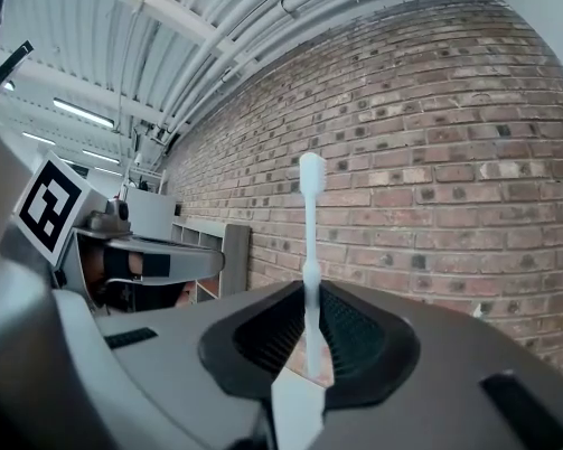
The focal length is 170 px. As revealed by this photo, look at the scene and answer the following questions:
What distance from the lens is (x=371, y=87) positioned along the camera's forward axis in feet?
1.461

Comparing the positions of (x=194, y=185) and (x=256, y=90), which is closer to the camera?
(x=256, y=90)

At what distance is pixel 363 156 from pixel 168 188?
2750mm

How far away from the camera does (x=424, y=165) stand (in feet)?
1.119

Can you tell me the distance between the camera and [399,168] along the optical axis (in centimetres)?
39.2

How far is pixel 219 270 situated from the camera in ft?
0.582

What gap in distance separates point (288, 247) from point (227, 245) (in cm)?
26.0

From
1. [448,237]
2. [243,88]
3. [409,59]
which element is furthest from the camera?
[243,88]

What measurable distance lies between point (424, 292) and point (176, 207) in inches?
86.56

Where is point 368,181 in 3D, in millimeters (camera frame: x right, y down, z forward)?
(261, -126, 453)

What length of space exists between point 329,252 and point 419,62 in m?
0.769

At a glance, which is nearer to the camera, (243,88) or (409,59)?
(409,59)

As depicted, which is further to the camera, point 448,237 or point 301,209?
point 301,209

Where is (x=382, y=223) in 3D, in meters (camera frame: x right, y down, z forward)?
(0.279, 0.001, 0.422)

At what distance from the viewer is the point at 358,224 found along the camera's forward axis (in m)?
0.470

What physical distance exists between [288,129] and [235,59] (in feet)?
3.077

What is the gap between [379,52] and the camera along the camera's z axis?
1.341ft

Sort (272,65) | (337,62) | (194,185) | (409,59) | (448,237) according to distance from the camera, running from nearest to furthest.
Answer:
1. (448,237)
2. (409,59)
3. (337,62)
4. (272,65)
5. (194,185)

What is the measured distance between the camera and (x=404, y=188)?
382 mm

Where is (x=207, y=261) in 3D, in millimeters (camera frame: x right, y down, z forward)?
(-72, 36, 165)

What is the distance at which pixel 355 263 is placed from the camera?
1.541ft

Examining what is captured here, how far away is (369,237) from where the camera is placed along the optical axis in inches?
17.53

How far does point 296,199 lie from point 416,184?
0.419 metres
